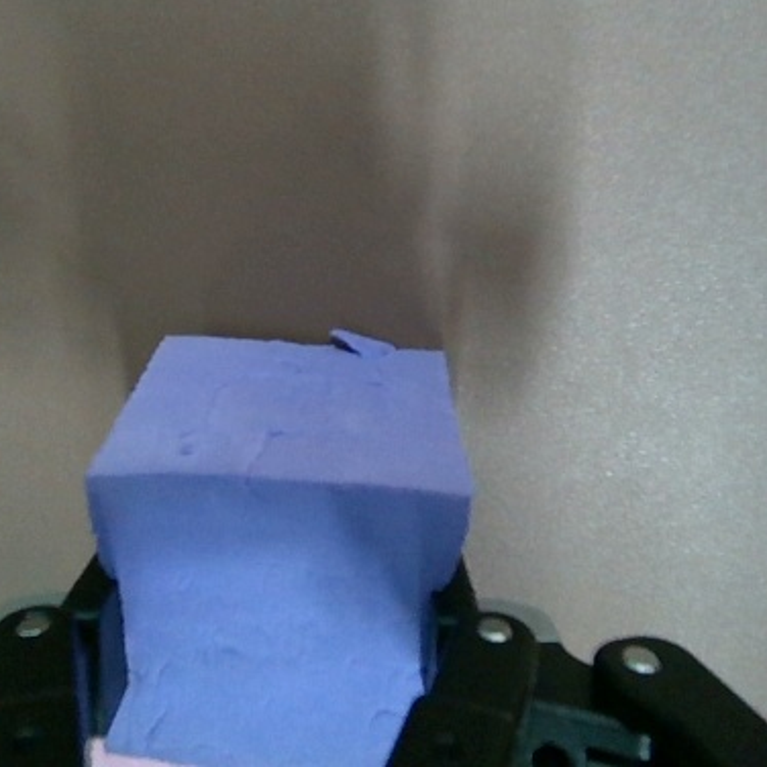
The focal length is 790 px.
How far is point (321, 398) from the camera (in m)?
0.145
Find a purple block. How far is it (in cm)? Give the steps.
Pixel: (280, 490)
Opposite edges: (98, 549), (459, 549)
Size in pixels = 459 − 98 = 361 px
Real size ≈ 5.7 cm
Depth = focal length × real size ÷ size in pixels = 790 × 5.7 ÷ 361 = 12.5 cm
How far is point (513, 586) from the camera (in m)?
0.185
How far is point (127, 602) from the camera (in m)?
0.126
